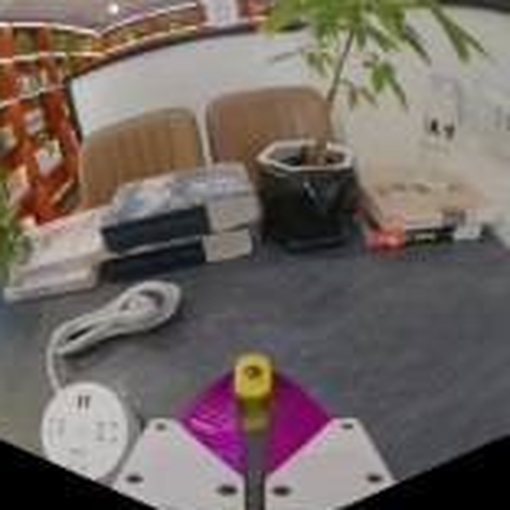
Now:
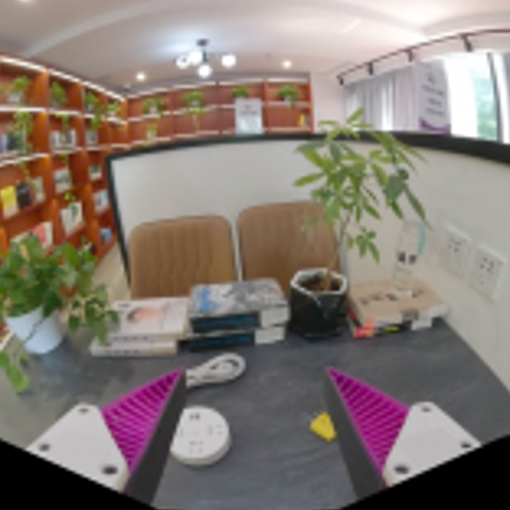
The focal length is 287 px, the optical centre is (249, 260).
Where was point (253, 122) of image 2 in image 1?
[227, 16]
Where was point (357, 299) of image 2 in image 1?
[371, 187]
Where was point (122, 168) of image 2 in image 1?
[82, 86]
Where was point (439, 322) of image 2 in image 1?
[488, 233]
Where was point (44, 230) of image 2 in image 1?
[18, 176]
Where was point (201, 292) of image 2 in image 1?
[128, 191]
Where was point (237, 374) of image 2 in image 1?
[164, 316]
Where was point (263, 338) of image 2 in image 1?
[217, 251]
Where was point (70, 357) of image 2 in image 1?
out of view
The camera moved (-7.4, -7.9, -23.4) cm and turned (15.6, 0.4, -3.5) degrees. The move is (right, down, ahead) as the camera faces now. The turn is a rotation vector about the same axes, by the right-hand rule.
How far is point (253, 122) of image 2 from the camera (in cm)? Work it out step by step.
In image 1: (227, 16)
Lens distortion: too large to triangulate
Estimated depth ≈ 150.1 cm
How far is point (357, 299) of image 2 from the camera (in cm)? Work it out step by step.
In image 1: (371, 187)
Lens distortion: too large to triangulate
Estimated depth ≈ 63.8 cm
